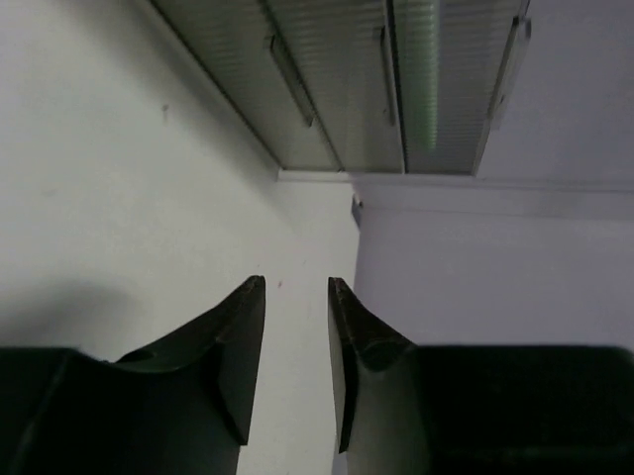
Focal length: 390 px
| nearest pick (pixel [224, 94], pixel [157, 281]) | Pixel [157, 281] |
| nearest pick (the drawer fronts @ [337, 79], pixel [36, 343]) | Pixel [36, 343] |
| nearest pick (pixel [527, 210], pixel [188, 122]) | Pixel [188, 122] |
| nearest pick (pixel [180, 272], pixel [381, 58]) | Pixel [381, 58] |
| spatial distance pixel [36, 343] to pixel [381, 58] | 7.4 in |
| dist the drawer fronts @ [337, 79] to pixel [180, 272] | 5.3 in |
